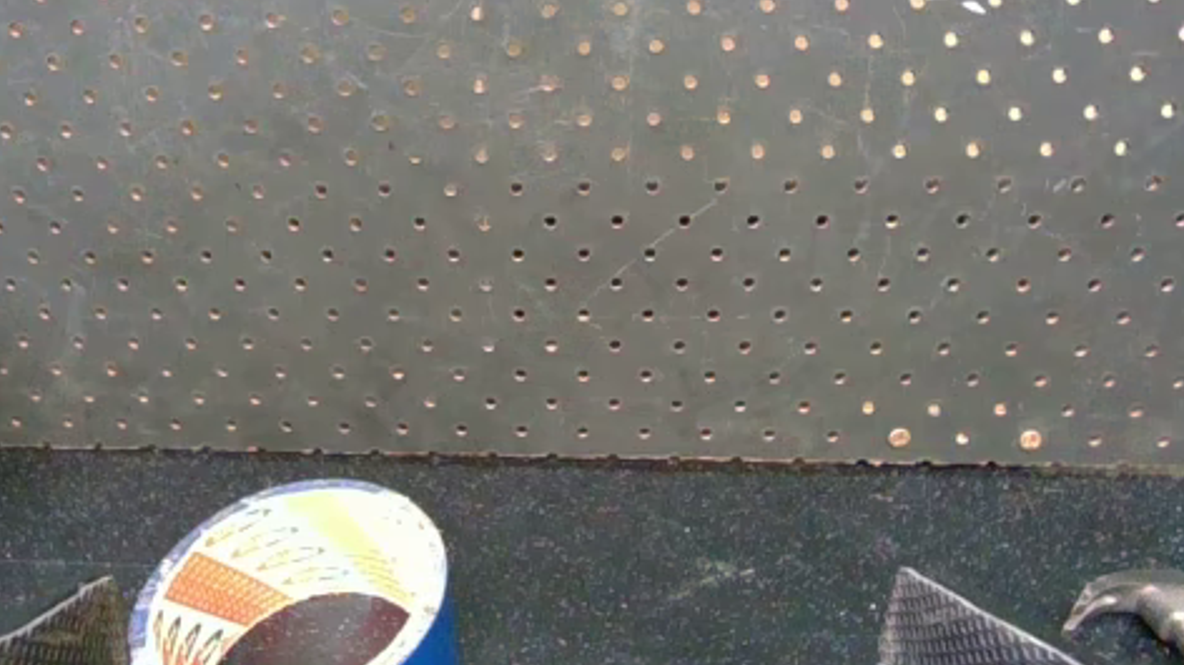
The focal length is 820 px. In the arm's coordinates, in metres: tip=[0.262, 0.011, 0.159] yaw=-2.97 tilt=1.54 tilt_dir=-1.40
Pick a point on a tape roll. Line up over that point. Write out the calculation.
Tape roll: pixel (302, 626)
Spot straight below the gripper: below the image
Error right in the image: about -0.081 m
Error up in the image: about 0.126 m
Image right, in the arm's axes = (cos(yaw), sin(yaw)) = (cos(-2.97), sin(-2.97)) = (-0.985, -0.171)
Image up, in the arm's axes = (-sin(yaw), cos(yaw)) = (0.171, -0.985)
Move = error right * image right + error up * image up = -0.081 * (-0.985, -0.171) + 0.126 * (0.171, -0.985) = (0.101, -0.110) m
New position = tip + move = (0.262, 0.011) + (0.101, -0.110) = (0.363, -0.099) m
Length of the move = sqrt(0.101^2 + (-0.110)^2) = 0.149 m
Lined up before moving (within 0.02 m)? 0.149 >= 0.02, so no
